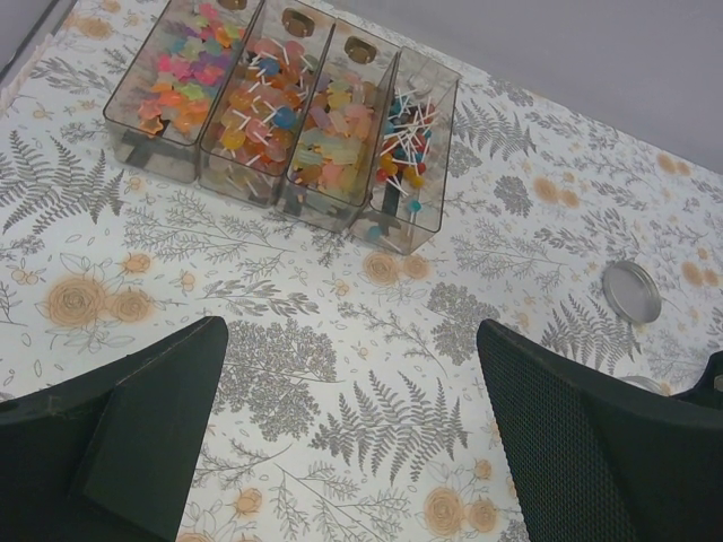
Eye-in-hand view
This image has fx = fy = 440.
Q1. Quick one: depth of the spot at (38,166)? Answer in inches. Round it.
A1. 15 inches.

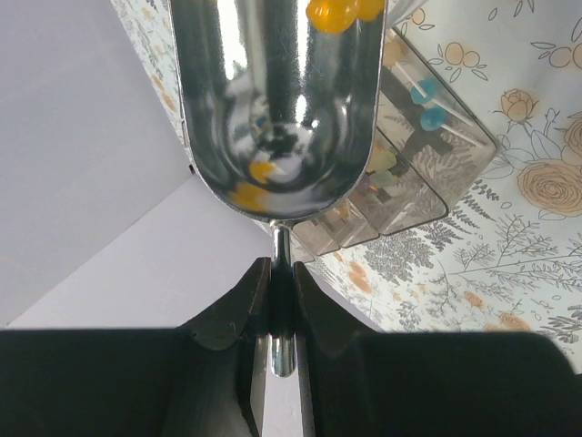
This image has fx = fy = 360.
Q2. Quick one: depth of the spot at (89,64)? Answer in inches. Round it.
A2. 22 inches.

